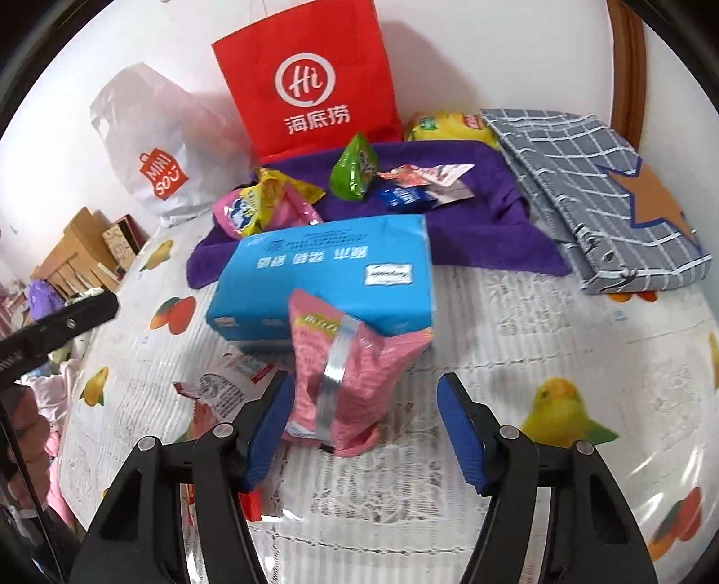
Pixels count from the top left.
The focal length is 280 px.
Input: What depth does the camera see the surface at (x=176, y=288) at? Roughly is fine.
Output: 0.29 m.
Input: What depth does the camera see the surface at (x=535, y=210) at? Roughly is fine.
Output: 0.25 m.
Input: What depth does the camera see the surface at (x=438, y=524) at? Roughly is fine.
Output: 0.11 m.
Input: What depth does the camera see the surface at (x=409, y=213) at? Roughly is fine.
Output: 0.26 m.
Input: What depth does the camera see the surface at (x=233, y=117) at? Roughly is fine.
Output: 0.37 m.
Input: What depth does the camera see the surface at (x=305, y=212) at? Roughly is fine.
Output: 0.28 m.
